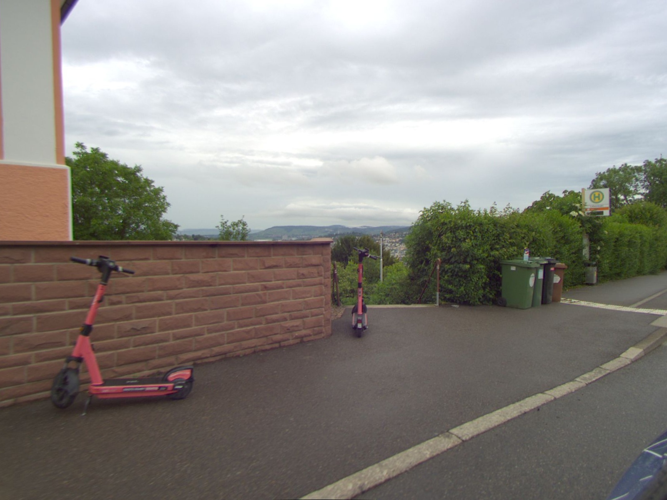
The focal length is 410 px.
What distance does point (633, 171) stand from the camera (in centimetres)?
6631

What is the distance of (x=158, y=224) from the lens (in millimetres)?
26530

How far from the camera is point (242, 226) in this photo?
31.6 meters

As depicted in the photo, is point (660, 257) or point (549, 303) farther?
point (660, 257)

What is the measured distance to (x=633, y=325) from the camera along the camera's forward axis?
728cm

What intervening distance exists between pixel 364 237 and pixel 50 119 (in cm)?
4924

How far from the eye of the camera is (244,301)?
5027 millimetres

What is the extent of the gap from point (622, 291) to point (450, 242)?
283 inches

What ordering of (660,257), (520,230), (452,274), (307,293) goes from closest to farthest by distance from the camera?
(307,293) → (452,274) → (520,230) → (660,257)

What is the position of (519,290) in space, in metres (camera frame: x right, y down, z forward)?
(3.93, 0.83, 8.85)

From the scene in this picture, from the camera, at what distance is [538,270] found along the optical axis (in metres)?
9.10

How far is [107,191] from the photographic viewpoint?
2379cm

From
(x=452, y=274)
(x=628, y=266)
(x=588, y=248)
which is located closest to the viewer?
(x=452, y=274)

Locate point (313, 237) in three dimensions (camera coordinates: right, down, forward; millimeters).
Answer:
(-311, -187, 6404)

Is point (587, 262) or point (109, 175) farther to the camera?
point (109, 175)

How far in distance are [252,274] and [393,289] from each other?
30.1 feet

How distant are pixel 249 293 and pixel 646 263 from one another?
74.9 ft

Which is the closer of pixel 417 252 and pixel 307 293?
pixel 307 293

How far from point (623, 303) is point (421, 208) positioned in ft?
17.0

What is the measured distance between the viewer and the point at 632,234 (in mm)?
17771

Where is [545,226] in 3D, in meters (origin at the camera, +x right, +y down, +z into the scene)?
(5.67, -0.62, 11.23)

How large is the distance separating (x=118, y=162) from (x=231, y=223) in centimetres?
887

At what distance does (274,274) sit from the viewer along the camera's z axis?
5.39 metres
